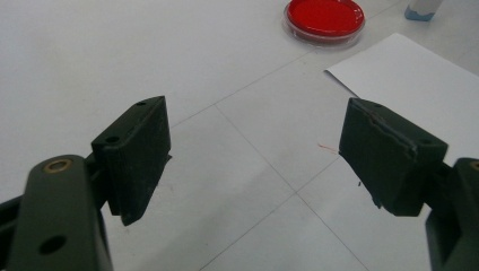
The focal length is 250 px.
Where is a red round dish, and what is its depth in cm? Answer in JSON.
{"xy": [327, 18], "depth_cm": 24.3}
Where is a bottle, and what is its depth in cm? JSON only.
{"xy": [421, 12], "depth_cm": 25.9}
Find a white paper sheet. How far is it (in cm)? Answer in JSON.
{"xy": [397, 75], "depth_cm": 21.5}
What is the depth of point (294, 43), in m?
0.241
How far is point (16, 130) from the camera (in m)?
0.181
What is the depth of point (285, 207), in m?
0.150
